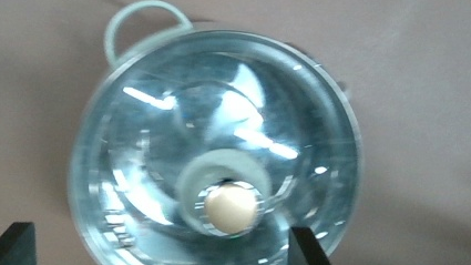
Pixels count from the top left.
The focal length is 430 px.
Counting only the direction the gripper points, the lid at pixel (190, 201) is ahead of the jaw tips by 0.14 meters.
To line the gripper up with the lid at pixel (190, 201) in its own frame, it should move 0.01 meters right and 0.03 meters down.
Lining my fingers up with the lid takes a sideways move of 0.01 meters right.
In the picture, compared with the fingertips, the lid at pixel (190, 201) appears higher.
